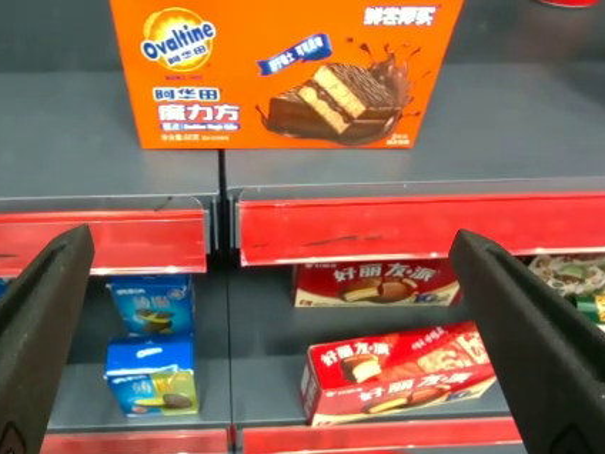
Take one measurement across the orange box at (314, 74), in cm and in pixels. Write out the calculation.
Actual size: about 17.6 cm
Opposite edges: (126, 74), (437, 74)
Size in the image = 437 - 126 = 311 px
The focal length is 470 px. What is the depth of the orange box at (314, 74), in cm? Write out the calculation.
Depth = focal length * actual size / size in the image = 470 * 17.6 / 311 = 26.6 cm
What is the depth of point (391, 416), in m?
0.601
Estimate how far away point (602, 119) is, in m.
0.324
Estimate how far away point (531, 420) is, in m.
0.091
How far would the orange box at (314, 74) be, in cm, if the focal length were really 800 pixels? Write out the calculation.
Depth = focal length * actual size / size in the image = 800 * 17.6 / 311 = 45.3 cm
